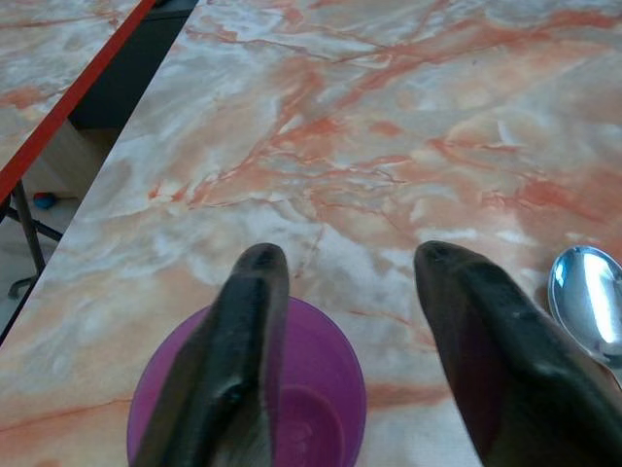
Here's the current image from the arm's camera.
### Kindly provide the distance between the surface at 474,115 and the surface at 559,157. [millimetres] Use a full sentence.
A string stretched from the surface at 474,115 to the surface at 559,157 would measure 73 millimeters.

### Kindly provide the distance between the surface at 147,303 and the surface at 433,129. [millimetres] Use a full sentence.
A string stretched from the surface at 147,303 to the surface at 433,129 would measure 246 millimeters.

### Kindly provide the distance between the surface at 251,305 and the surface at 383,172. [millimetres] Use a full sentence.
A string stretched from the surface at 251,305 to the surface at 383,172 would measure 238 millimeters.

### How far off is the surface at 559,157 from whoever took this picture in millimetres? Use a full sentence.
The surface at 559,157 is at a depth of 279 millimeters.

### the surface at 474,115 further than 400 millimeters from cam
nope

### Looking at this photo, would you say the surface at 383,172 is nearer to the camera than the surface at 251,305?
nope

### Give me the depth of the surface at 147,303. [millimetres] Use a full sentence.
The estimated depth of the surface at 147,303 from the camera is 245 millimeters.

